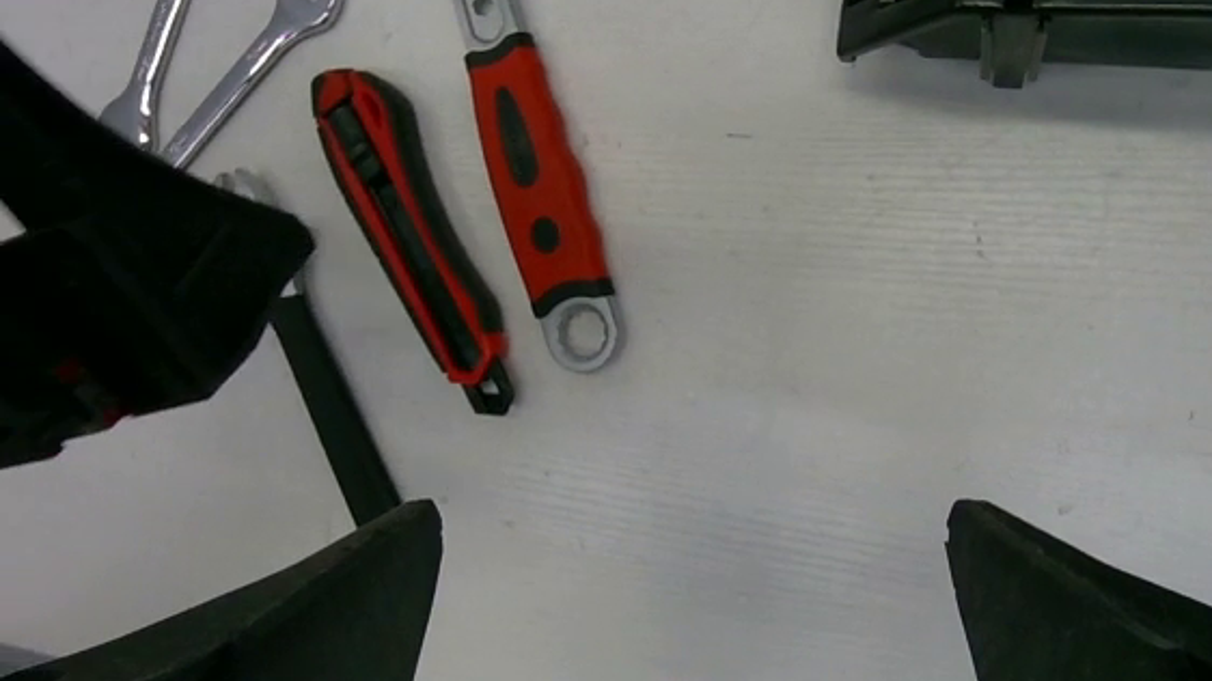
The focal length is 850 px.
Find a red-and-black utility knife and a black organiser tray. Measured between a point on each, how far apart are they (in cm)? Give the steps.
Red-and-black utility knife: at (410, 244), depth: about 33.9 cm
Black organiser tray: at (1079, 35), depth: about 24.2 cm
Offset across the image: about 22.9 cm
Depth offset = 33.9 - 24.2 = 9.7 cm
Distance = sqrt(offset across the image^2 + depth offset^2) = sqrt(22.9^2 + 9.7^2) = 24.9 cm
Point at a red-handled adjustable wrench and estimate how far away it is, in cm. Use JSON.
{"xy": [529, 169], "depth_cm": 32.5}
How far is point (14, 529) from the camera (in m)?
0.426
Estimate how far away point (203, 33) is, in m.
0.377
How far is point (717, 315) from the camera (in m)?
0.325
